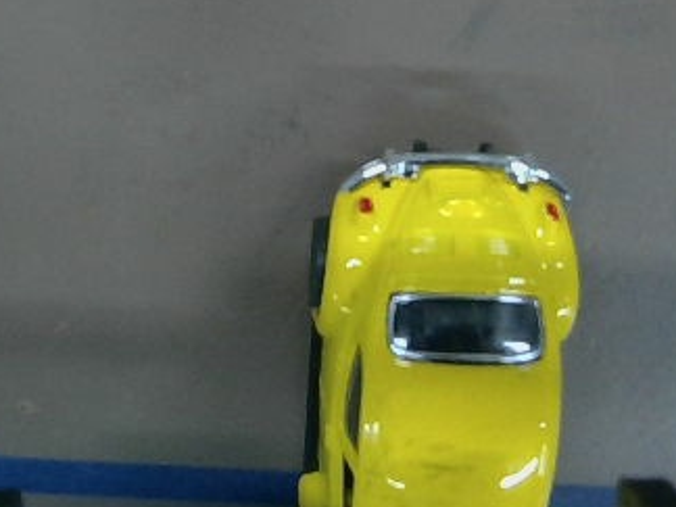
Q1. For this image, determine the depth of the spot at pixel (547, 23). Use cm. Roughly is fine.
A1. The spot at pixel (547, 23) sits about 18cm away.

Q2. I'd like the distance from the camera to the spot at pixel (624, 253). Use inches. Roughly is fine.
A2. The spot at pixel (624, 253) sits about 8in away.

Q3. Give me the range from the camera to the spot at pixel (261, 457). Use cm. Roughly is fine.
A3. Approximately 22cm.

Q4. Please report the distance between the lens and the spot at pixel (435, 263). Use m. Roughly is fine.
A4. I'd estimate 0.16m.

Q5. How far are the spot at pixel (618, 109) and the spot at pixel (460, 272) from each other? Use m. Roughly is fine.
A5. Around 0.05m.

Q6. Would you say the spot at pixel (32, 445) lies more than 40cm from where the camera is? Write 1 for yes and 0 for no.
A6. 0

